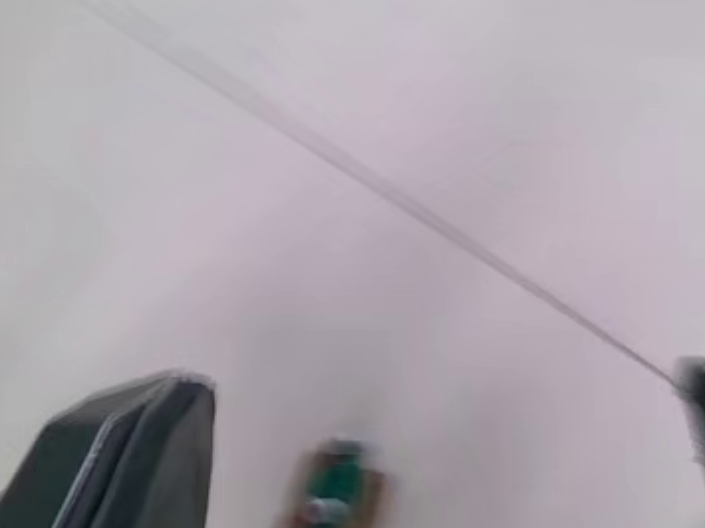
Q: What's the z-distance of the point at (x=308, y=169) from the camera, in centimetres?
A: 29.1 centimetres
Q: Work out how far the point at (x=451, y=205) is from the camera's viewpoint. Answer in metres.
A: 0.283 metres
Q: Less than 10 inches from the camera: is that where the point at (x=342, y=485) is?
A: yes
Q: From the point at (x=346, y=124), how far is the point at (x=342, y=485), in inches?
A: 5.7 inches
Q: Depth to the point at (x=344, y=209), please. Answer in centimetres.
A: 28.2 centimetres
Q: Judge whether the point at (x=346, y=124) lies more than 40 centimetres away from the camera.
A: no
